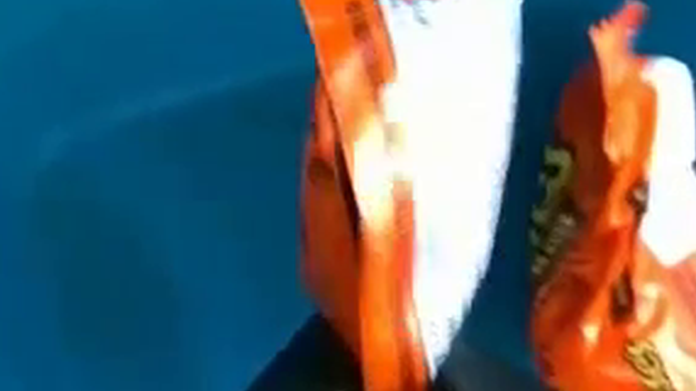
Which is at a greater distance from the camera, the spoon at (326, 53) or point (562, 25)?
I'd need a view that shows the spoon, and this one doesn't.
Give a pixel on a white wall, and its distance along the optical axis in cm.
I can't see the white wall here.
